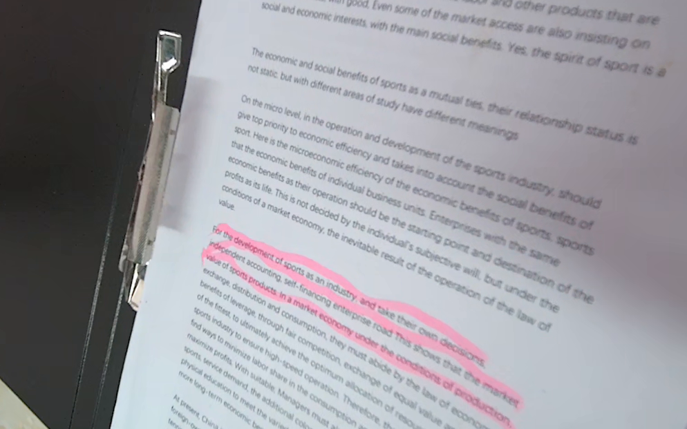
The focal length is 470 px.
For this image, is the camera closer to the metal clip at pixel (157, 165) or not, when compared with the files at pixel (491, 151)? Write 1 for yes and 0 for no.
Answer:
0
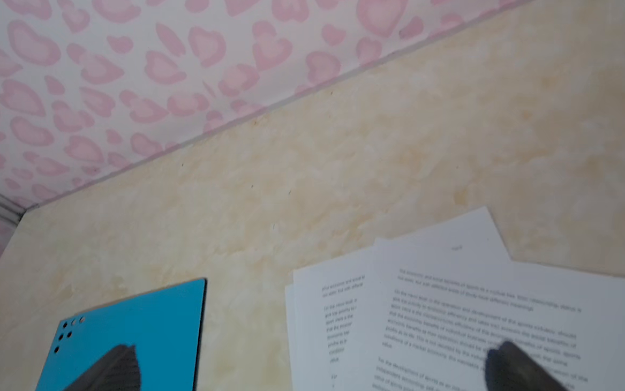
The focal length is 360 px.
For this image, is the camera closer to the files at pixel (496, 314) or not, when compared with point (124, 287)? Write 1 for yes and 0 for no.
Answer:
1
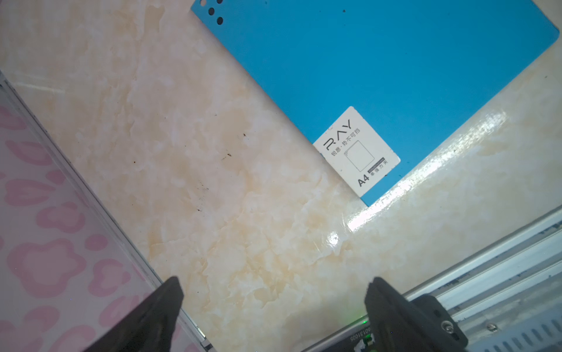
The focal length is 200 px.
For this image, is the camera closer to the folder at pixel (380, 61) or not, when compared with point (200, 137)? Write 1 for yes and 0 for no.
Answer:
1
